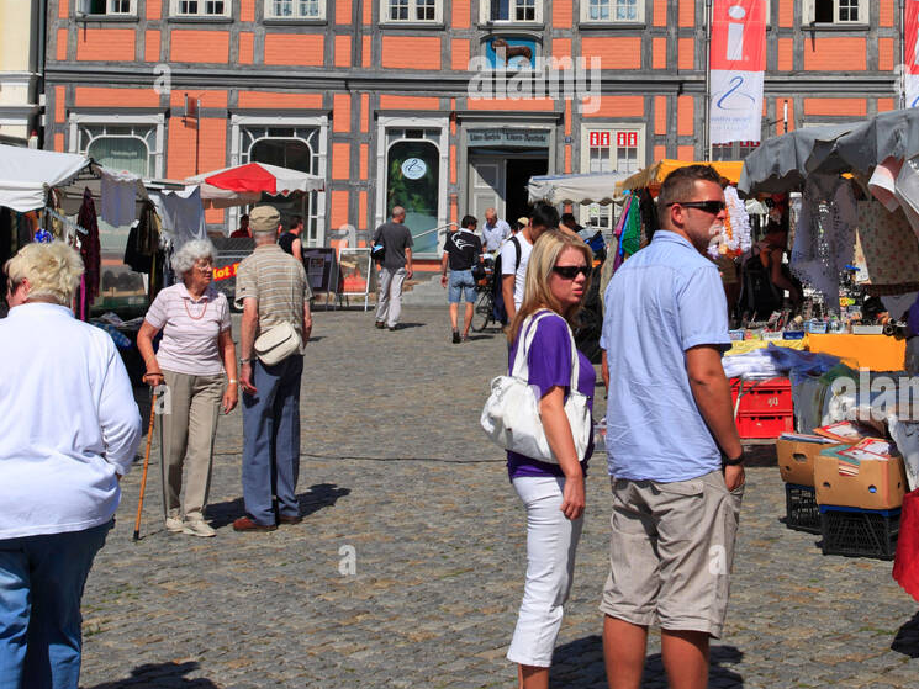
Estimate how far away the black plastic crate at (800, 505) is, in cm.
961.7
